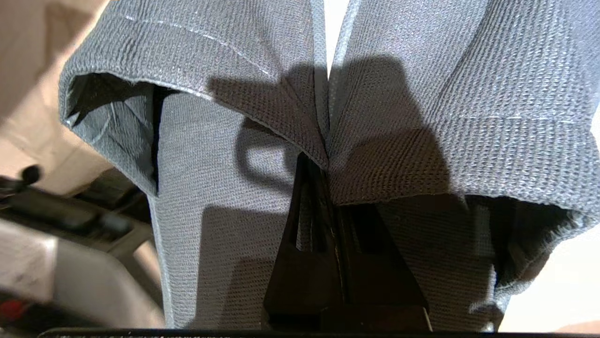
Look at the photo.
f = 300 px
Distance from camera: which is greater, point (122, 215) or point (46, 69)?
Point (46, 69) is deeper.

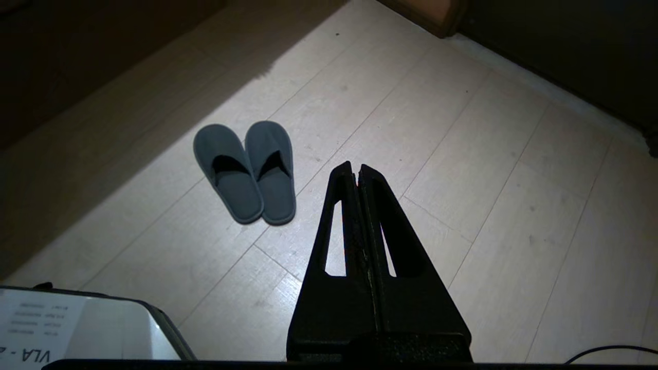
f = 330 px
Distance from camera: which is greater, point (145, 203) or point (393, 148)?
Point (393, 148) is deeper.

